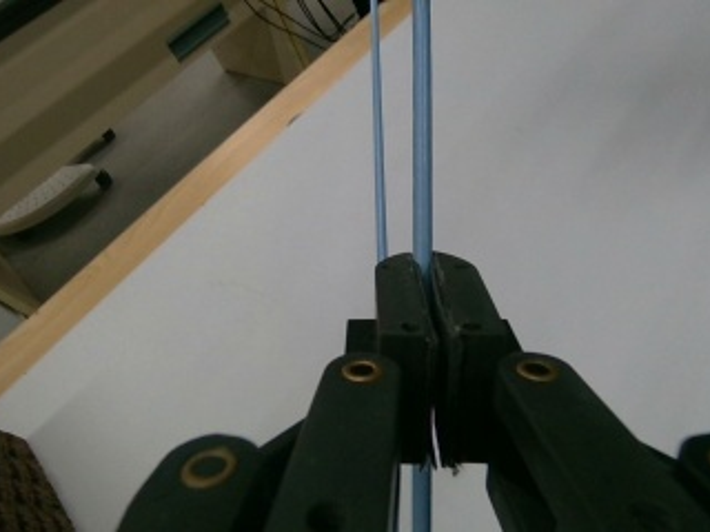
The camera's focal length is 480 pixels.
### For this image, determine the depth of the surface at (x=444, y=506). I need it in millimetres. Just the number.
234

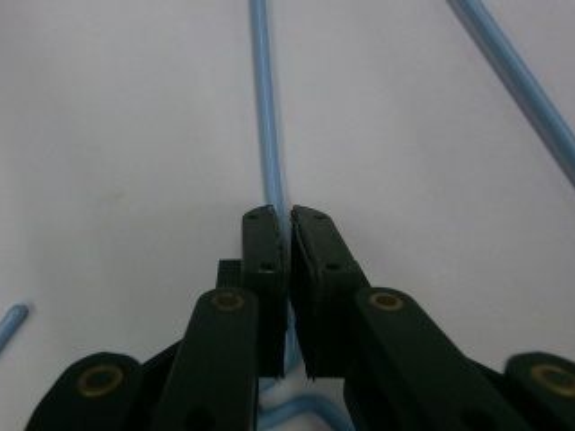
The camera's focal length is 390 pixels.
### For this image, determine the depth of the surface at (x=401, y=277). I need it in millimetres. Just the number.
112

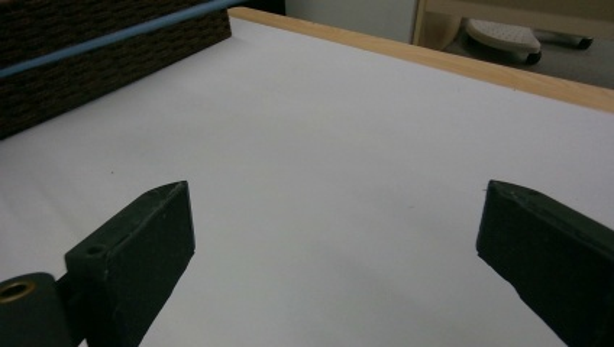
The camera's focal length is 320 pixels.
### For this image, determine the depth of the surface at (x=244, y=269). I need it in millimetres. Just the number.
219

